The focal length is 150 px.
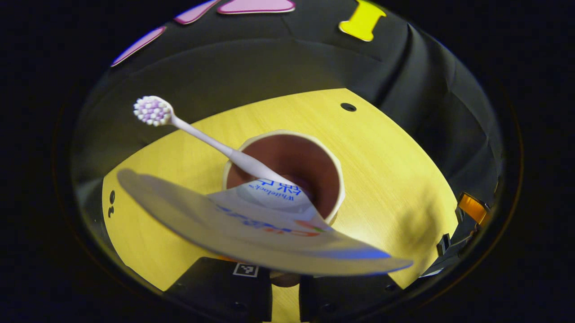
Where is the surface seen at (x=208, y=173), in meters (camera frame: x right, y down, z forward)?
(-0.142, 0.016, 0.231)

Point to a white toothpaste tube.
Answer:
(251, 224)

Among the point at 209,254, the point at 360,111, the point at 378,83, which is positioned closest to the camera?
the point at 209,254

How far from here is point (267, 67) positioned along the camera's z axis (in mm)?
239

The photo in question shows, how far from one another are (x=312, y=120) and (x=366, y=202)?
0.234 metres

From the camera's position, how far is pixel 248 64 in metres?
0.211

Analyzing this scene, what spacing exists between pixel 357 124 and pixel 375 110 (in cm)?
15.5

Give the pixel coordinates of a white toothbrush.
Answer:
(201,137)

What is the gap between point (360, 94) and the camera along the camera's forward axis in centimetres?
46.0

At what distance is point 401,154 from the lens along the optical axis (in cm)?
28.7

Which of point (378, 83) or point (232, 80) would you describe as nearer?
point (232, 80)

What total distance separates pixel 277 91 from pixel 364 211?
366 millimetres

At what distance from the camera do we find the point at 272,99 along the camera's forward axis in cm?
35.6

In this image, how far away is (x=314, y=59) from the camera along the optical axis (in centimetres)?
25.2

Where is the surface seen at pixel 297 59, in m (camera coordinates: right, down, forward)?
(0.023, -0.273, 0.240)

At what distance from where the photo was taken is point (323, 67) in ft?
0.947

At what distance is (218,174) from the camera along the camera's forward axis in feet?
0.761

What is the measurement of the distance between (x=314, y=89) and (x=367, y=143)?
243 mm

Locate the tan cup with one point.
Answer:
(314, 157)

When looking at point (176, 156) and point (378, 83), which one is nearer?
point (176, 156)
